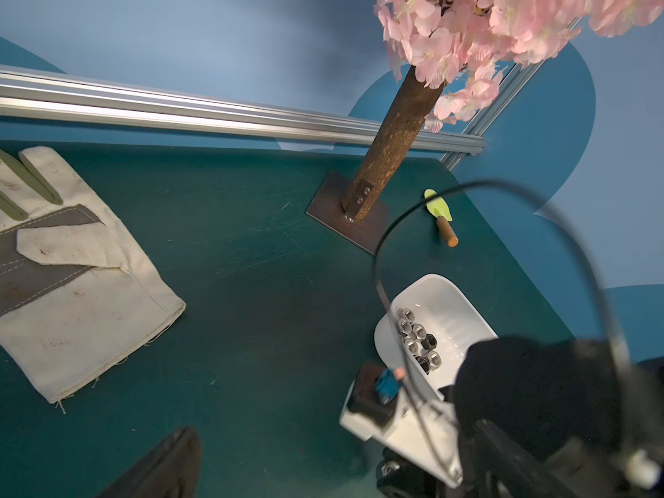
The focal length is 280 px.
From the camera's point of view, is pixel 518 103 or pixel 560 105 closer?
pixel 560 105

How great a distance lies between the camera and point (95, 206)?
314 millimetres

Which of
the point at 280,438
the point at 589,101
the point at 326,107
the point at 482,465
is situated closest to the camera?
the point at 482,465

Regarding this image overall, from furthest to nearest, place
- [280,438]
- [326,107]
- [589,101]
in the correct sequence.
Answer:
[589,101]
[326,107]
[280,438]

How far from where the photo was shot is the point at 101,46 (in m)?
0.31

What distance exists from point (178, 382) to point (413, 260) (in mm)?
387

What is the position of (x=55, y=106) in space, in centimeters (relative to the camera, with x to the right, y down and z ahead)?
(-28.0, -13.5, 29.7)

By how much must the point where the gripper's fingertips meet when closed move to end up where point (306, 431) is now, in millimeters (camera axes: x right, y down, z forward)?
(-28, 123, 191)

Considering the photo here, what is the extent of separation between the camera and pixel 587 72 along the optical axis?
22.08 inches

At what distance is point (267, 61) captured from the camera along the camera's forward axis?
1.288 ft

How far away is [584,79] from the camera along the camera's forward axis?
566mm

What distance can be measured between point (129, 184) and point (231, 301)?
0.19 m

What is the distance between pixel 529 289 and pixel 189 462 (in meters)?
0.74

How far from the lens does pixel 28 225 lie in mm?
279

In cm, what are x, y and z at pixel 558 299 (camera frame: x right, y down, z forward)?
(52.3, 10.9, 62.8)

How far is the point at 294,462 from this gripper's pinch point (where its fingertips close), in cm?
22.6

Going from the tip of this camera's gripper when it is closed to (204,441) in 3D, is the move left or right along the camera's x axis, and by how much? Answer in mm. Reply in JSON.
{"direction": "left", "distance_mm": 117}

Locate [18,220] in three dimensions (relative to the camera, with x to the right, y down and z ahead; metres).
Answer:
(-0.304, -0.025, 0.278)

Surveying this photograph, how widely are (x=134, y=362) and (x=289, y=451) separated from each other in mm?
167

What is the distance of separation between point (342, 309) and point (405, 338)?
9.9 centimetres

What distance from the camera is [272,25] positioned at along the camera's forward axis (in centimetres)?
36.4

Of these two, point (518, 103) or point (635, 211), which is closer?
point (635, 211)

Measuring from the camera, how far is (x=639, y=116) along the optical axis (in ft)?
1.69

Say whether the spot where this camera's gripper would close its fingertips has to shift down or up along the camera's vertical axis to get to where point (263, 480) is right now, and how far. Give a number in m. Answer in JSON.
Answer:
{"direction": "down", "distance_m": 0.144}

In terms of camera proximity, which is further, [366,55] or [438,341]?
[366,55]

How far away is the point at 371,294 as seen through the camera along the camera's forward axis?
41.3 centimetres

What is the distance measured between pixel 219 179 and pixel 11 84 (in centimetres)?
19.8
